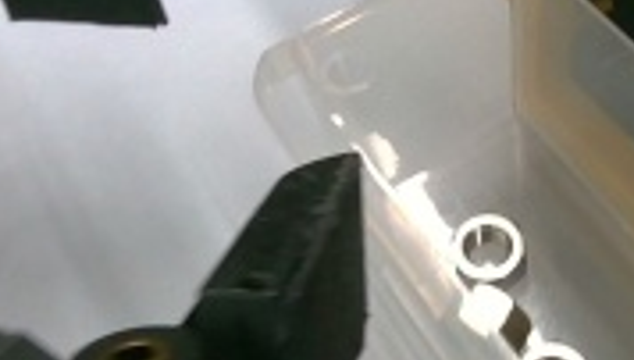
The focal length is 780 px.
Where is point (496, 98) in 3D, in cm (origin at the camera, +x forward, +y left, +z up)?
(24.0, -5.7, 2.6)

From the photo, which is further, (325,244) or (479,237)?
(479,237)

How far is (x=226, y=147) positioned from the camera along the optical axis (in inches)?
12.06

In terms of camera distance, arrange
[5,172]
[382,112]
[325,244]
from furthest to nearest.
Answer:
[5,172], [382,112], [325,244]

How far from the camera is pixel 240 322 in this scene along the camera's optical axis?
0.075m

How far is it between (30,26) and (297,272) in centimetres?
31.6

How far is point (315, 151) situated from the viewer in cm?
18.2

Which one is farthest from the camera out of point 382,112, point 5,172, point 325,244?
point 5,172

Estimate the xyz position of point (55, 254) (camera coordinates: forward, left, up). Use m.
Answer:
(0.294, 0.088, -0.026)

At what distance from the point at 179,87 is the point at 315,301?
256 mm

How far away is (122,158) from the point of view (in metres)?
0.312

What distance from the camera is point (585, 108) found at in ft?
0.716

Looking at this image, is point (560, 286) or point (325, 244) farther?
point (560, 286)

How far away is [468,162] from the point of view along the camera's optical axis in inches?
11.04

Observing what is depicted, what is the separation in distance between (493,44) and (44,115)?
0.191m

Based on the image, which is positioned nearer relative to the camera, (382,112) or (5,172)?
(382,112)

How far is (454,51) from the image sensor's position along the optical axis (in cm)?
21.5

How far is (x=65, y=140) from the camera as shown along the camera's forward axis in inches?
12.71

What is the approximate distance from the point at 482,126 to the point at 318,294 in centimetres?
17.4

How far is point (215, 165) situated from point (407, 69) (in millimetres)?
113

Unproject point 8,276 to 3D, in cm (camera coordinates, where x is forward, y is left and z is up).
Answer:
(29.3, 10.2, -3.3)

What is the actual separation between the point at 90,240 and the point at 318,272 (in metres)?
0.226

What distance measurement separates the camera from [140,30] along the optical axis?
1.146 ft
